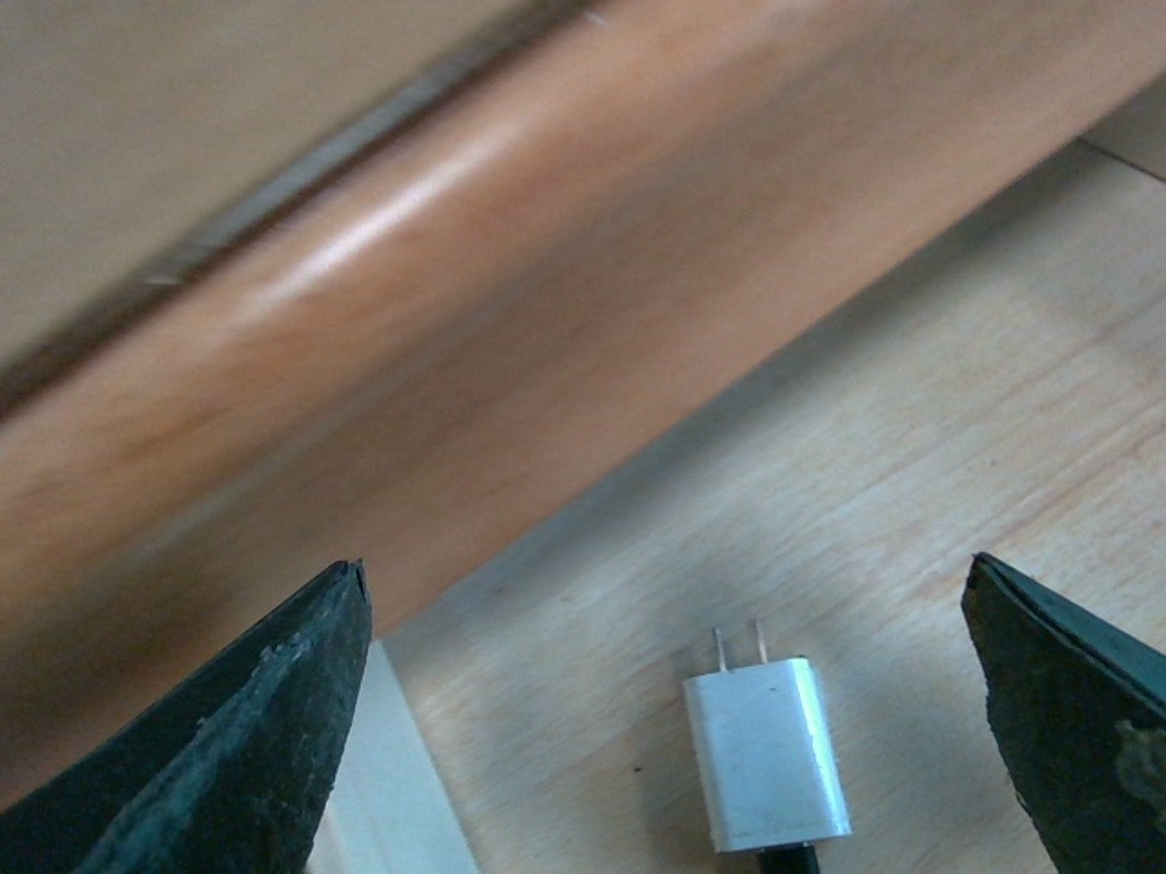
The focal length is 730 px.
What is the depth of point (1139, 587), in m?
0.213
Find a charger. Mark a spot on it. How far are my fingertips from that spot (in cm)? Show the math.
Where the fingertips would meet: pixel (646, 600), depth ≈ 10.2 cm
Charger: pixel (766, 756), depth ≈ 20.5 cm
Ahead = object depth - fingertip depth = 20.5 - 10.2 = 10.3 cm
Right of the fingertips ≈ 4.3 cm
Down from the fingertips ≈ 6.6 cm
Distance = √(ahead² + right² + down²) = √(10.3² + 4.3² + 6.6²) = 13.0 cm
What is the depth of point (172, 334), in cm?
7.0
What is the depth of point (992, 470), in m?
0.242
